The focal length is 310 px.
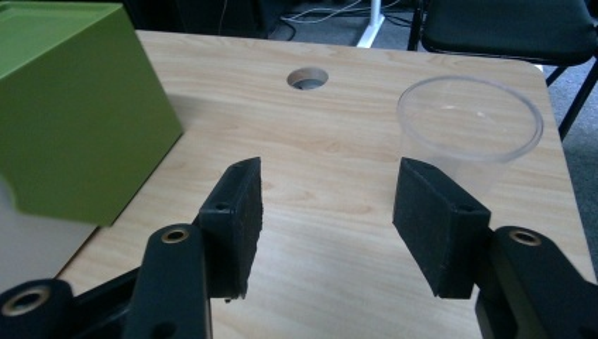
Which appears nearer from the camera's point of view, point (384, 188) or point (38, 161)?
point (38, 161)

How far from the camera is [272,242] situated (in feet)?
0.746

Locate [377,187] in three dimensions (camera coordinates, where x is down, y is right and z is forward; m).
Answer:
(0.015, 0.064, 0.251)

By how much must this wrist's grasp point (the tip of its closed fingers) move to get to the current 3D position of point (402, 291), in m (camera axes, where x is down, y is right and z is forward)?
(0.071, 0.057, 0.082)

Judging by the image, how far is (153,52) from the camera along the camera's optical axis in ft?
1.507

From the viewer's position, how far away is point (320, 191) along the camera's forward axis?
0.254m

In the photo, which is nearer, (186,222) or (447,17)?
(186,222)

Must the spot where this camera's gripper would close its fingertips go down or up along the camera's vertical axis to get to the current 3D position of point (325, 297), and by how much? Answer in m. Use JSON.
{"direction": "down", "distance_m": 0.076}

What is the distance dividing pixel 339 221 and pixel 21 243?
211 millimetres

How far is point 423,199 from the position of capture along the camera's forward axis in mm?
85

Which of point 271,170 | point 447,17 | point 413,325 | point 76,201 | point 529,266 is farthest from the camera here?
point 447,17

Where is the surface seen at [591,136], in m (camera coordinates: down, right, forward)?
(-0.115, 1.031, 1.072)

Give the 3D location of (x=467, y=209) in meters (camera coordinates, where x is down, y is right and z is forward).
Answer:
(0.010, 0.040, 0.071)

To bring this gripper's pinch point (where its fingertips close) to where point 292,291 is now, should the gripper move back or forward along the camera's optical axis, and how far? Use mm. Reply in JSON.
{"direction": "forward", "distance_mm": 89}

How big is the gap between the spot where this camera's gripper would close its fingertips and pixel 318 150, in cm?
17.5

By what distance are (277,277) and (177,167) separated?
15.0cm

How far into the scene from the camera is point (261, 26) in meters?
1.592

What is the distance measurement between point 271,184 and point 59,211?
5.96 inches

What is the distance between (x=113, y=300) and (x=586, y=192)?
1.261 meters

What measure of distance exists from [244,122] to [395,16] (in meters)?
1.786

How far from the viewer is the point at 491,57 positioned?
0.716 meters

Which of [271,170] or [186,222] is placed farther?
[271,170]

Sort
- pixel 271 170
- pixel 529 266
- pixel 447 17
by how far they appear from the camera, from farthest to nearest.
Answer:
1. pixel 447 17
2. pixel 271 170
3. pixel 529 266

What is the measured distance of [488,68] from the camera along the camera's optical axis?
0.345 metres

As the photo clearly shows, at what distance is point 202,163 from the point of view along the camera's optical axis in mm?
290

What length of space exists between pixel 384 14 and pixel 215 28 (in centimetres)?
98.4

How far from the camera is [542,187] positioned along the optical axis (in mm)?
234
